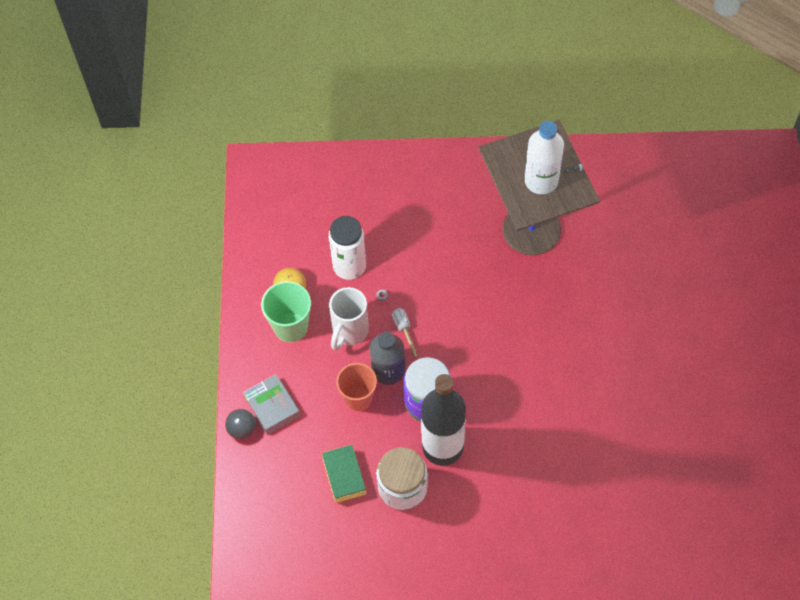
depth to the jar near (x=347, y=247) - 2.7 m
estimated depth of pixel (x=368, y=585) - 2.6 m
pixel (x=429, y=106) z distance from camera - 3.9 m
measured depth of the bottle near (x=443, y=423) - 2.5 m
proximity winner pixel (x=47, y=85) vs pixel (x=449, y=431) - pixel (x=449, y=431)
